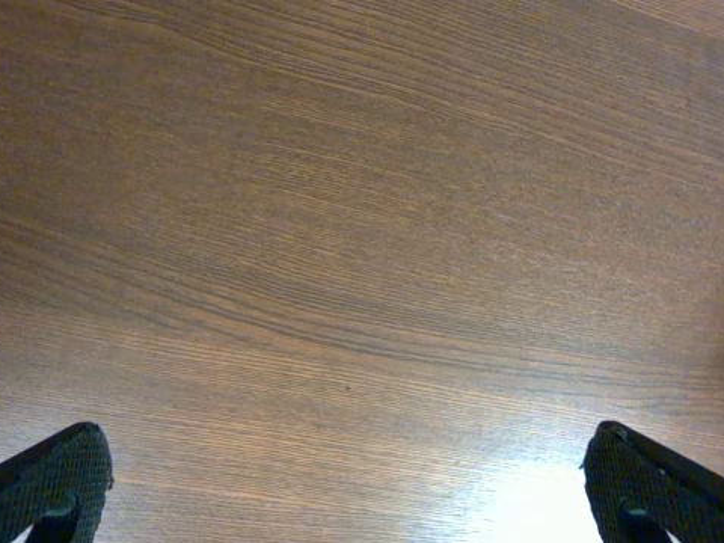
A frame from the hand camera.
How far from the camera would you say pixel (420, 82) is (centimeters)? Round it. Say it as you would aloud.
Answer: Thirty-two centimetres.
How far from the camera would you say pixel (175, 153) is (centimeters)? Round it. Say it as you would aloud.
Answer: Twenty-nine centimetres.
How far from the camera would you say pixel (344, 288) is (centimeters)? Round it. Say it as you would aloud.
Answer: Thirty-two centimetres.
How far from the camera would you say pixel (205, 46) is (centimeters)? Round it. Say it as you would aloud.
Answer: Twenty-nine centimetres.
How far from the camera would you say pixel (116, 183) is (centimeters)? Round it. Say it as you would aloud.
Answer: Twenty-nine centimetres.
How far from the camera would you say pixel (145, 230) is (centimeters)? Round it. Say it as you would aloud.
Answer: Twenty-nine centimetres.
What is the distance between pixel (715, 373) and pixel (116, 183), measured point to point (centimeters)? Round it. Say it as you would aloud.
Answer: Forty-four centimetres.
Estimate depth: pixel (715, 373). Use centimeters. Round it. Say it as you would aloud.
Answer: Thirty-seven centimetres.
